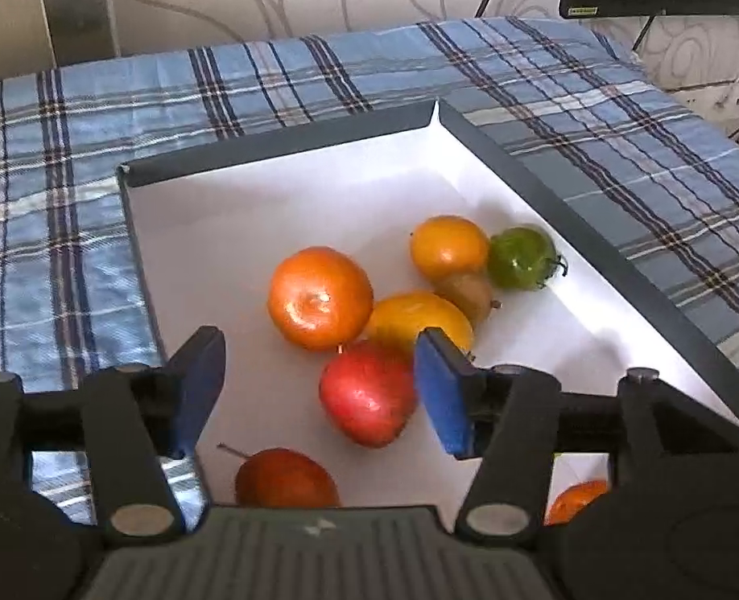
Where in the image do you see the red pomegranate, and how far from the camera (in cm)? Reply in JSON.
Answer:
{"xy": [368, 392], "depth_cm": 18.4}

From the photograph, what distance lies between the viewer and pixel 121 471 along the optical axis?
72 millimetres

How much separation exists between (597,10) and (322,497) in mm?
606

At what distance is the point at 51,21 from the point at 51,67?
0.146 feet

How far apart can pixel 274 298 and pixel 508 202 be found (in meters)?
0.12

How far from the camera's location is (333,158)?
298 millimetres

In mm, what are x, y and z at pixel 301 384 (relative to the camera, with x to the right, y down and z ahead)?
(-25, 32, 225)

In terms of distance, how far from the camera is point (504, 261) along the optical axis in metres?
0.25

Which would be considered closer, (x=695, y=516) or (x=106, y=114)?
(x=695, y=516)

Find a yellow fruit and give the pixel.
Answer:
(420, 320)

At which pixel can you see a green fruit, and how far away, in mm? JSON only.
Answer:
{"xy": [521, 258], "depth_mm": 252}

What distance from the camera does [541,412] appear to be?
0.09 m

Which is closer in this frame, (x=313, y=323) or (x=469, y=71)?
(x=313, y=323)

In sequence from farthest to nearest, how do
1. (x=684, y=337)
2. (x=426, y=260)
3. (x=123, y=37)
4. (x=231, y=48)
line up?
1. (x=123, y=37)
2. (x=231, y=48)
3. (x=426, y=260)
4. (x=684, y=337)

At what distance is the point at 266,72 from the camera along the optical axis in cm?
38.4

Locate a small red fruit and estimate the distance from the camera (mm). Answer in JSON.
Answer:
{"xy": [283, 477], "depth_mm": 171}

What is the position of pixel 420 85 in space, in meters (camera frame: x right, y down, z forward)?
(0.037, -0.149, 0.401)

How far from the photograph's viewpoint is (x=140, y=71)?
357 mm

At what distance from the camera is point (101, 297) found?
0.25 meters

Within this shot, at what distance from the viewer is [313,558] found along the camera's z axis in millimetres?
61

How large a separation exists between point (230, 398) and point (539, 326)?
130 millimetres
